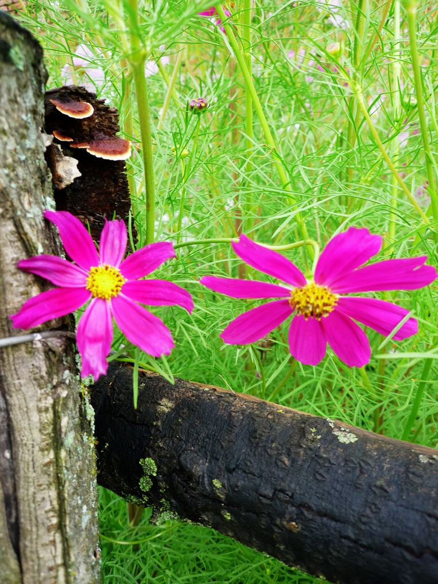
Please report the distance between the lens and the brown fungus cap near 73,108.
a. 65.6 cm b. 32.8 cm
b
is the camera less than 80 cm away from the shelf mushroom cluster
a. No b. Yes
b
Estimate how far the pink petal near 245,287 lies from the dark wooden log near 93,171 in the physical scene.
a. 9.6 cm b. 5.0 cm
a
Give me the depth of the pink cosmos flower near 103,291.
a. 60.1 cm b. 31.9 cm c. 213.1 cm d. 113.1 cm
b
Tell which is farther away: the flower stem near 261,116 or the spot at pixel 14,123.
a. the flower stem near 261,116 b. the spot at pixel 14,123
a
What's the distance to the spot at pixel 289,473 from the camera position?
a. 18.9 cm b. 54.8 cm c. 32.2 cm
c
Roughly how far is the pink cosmos flower near 103,291 from the spot at pixel 289,473 in the actual scene?
a. 19.3 cm b. 11.4 cm c. 6.7 cm
b
Give the 3D distance separating the flower stem near 261,116 and the spot at pixel 14,123.
a. 13.9 cm b. 22.1 cm c. 56.1 cm d. 35.2 cm
a
